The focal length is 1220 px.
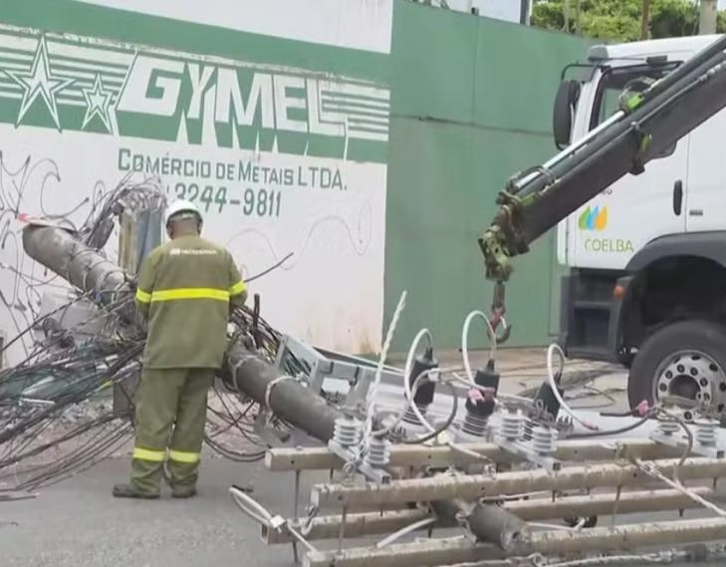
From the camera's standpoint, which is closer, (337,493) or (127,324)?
(337,493)

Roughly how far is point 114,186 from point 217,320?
3932mm

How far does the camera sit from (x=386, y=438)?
5926 millimetres

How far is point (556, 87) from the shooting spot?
1611 centimetres

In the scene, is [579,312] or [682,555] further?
[579,312]

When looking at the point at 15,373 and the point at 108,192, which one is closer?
the point at 15,373

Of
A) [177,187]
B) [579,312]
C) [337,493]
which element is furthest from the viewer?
[177,187]

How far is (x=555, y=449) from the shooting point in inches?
243

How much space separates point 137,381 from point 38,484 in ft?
3.09

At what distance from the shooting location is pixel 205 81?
1199cm

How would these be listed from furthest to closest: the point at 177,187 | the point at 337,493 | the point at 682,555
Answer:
the point at 177,187 → the point at 682,555 → the point at 337,493

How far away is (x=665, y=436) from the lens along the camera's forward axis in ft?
21.6

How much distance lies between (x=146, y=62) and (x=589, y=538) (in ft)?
23.8

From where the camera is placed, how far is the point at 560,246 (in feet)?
33.1

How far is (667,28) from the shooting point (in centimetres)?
3256

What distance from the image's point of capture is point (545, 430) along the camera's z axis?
19.9 feet

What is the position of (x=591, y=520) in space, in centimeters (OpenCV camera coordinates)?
(122, 127, 652)

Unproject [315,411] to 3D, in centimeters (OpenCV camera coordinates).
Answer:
(-28, 75, 718)

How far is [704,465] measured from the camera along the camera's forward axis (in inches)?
250

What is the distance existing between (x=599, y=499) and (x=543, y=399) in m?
0.87

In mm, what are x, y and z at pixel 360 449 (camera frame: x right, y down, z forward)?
(-14, 771, 5664)

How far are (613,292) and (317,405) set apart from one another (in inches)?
132

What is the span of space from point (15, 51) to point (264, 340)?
3.95m
